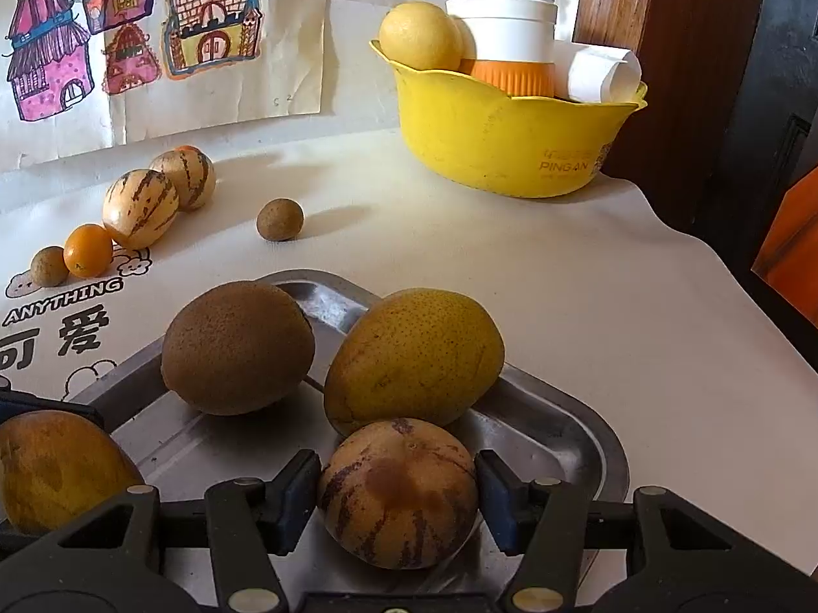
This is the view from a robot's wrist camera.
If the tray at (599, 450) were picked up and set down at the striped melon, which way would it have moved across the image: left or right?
Left.
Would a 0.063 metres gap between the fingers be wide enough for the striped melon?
Yep.
